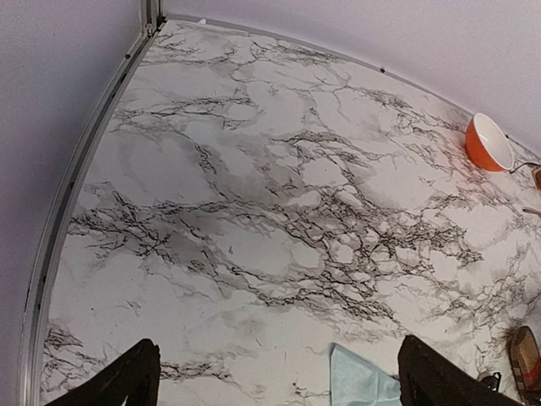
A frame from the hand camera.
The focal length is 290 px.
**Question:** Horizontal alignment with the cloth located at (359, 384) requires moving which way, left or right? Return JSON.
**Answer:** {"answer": "right"}

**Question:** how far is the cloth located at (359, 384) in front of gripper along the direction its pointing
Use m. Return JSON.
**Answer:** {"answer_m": 0.090}

